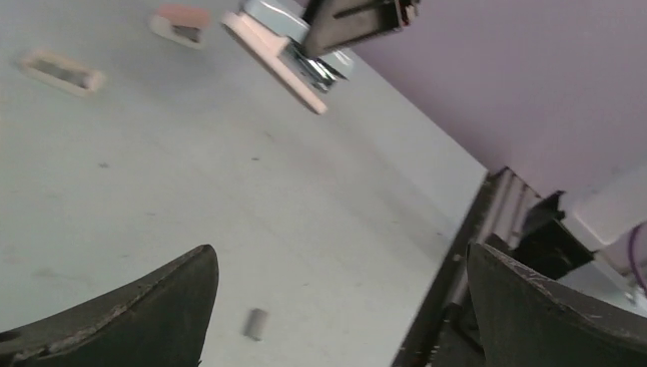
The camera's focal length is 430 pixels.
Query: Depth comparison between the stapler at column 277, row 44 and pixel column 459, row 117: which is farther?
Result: pixel column 459, row 117
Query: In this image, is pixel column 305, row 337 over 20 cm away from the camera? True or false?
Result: true
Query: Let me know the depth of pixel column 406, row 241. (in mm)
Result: 533 mm
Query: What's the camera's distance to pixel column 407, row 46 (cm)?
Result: 77.7 cm
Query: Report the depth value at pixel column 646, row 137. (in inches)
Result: 25.7 in
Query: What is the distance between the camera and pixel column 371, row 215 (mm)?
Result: 533 mm
